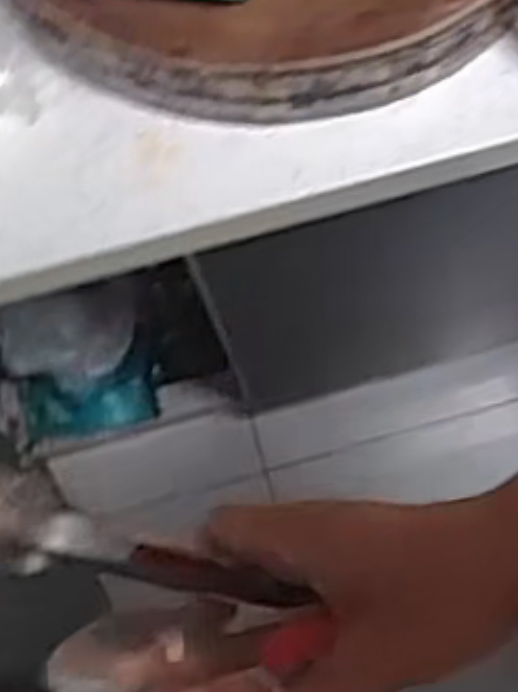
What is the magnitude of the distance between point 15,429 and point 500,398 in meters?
0.652

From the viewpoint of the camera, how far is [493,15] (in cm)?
80.2

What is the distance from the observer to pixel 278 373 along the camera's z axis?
150.2 cm

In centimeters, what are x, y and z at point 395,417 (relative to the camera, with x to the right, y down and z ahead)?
(18.8, 9.7, 164.6)

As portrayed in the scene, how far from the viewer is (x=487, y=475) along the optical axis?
5.532 feet

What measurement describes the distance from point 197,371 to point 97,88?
0.720 m

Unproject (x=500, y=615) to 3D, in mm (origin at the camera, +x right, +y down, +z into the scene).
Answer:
(95, 106, 469)

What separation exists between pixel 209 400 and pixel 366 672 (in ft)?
3.674

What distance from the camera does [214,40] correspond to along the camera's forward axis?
2.580 ft

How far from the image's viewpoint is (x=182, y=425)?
158.7 cm

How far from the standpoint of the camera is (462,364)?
5.290 ft

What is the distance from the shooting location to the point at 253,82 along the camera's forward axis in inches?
31.32

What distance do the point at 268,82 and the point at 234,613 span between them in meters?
0.412

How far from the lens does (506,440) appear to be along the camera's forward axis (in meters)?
1.665

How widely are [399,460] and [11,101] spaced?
952 mm

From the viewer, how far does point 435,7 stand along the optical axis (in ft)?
2.563

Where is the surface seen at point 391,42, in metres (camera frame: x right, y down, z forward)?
(0.087, -0.197, 0.783)

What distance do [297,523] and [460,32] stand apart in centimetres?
42.9
